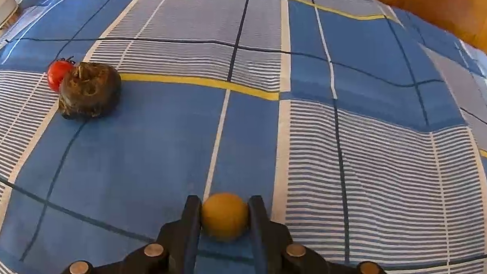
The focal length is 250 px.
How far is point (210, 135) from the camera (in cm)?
14.9
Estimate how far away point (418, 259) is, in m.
0.103
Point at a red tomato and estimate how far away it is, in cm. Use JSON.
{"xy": [58, 69], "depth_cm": 15.7}
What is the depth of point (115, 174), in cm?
13.4
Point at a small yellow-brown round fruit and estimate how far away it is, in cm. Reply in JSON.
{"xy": [225, 213], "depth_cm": 10.8}
